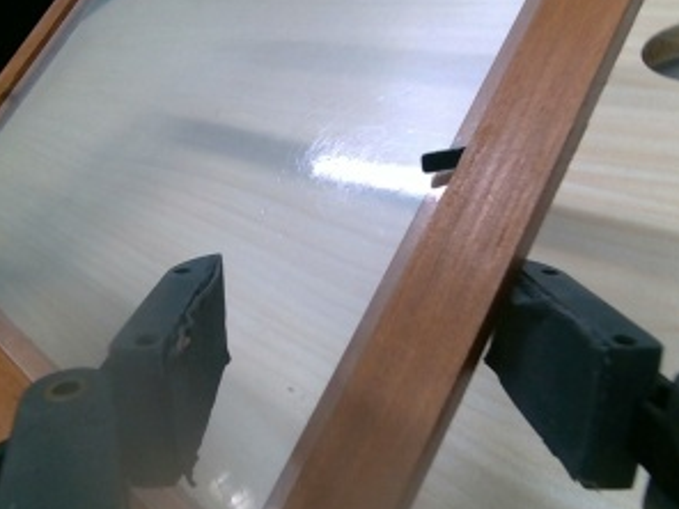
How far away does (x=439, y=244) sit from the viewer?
0.286 feet

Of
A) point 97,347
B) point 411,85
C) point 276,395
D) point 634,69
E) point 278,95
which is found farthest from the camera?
point 278,95

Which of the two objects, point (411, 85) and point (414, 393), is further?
point (411, 85)

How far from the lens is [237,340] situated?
19.0 centimetres

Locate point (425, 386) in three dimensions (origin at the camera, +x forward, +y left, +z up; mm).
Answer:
(77, -13, -20)

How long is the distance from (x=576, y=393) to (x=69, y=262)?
24.9 cm

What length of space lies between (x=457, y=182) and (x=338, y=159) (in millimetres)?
162

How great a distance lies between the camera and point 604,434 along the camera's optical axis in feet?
0.230

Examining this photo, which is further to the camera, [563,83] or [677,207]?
[677,207]

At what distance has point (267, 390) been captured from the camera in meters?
0.172

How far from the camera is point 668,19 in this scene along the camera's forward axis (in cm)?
24.6

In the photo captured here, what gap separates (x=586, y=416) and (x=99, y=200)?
0.913ft

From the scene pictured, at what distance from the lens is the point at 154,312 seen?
77 mm

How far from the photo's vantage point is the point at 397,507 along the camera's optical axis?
72 millimetres

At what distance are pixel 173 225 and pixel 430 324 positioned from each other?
196 millimetres

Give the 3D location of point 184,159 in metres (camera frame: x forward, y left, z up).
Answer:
(0.286, 0.090, 0.055)

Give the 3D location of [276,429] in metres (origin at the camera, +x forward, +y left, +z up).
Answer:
(0.162, 0.021, -0.058)

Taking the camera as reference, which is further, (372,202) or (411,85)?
(411,85)

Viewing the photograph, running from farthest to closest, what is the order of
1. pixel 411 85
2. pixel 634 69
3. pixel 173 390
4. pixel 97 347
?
pixel 411 85 > pixel 634 69 > pixel 97 347 > pixel 173 390

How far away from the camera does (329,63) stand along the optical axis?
0.311 m

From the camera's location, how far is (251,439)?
0.162 meters

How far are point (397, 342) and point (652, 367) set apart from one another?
0.115 feet

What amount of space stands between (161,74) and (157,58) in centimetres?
3.4
